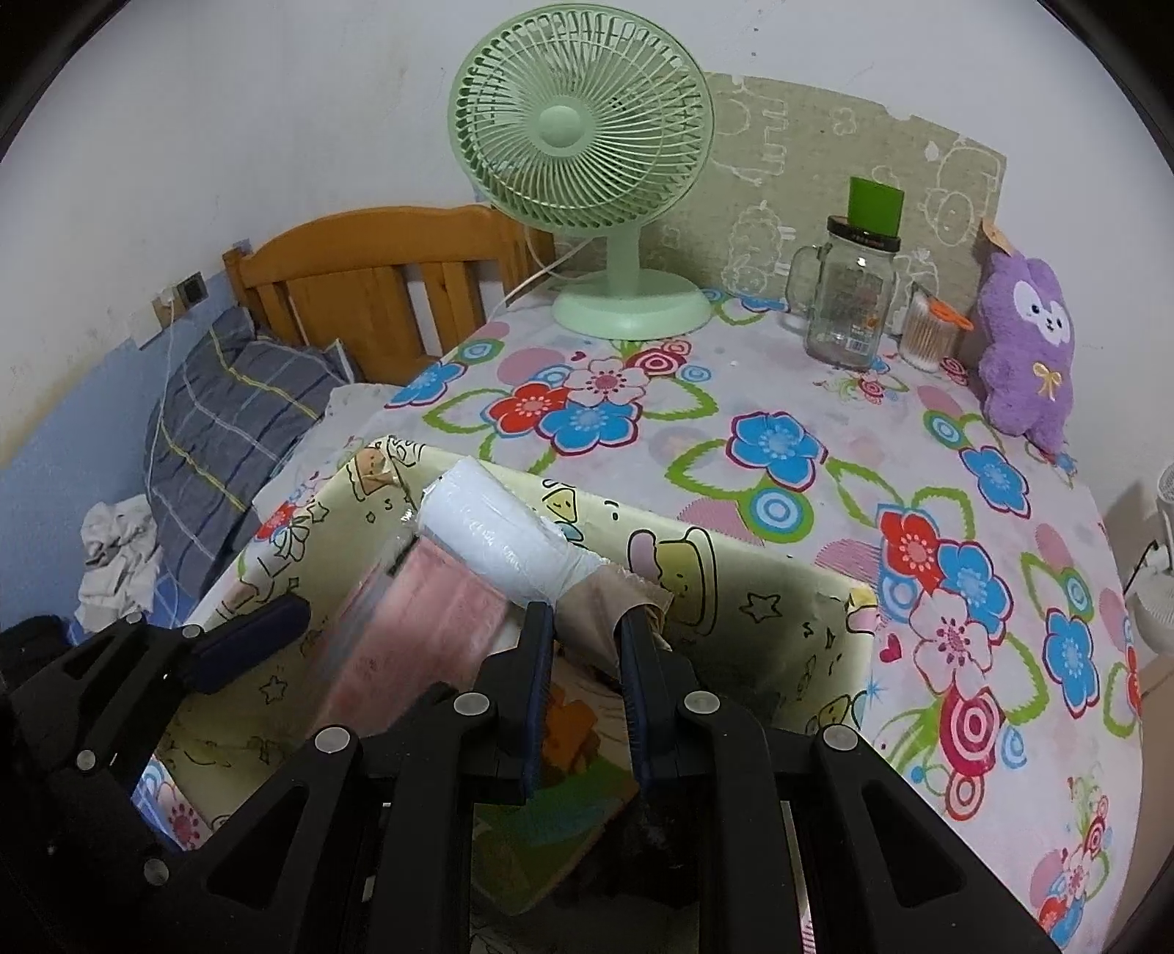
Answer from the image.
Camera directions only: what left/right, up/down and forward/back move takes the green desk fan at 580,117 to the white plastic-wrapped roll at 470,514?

3.3 cm to the left / 27.5 cm down / 9.5 cm back

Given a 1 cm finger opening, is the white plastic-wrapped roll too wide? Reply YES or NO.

YES

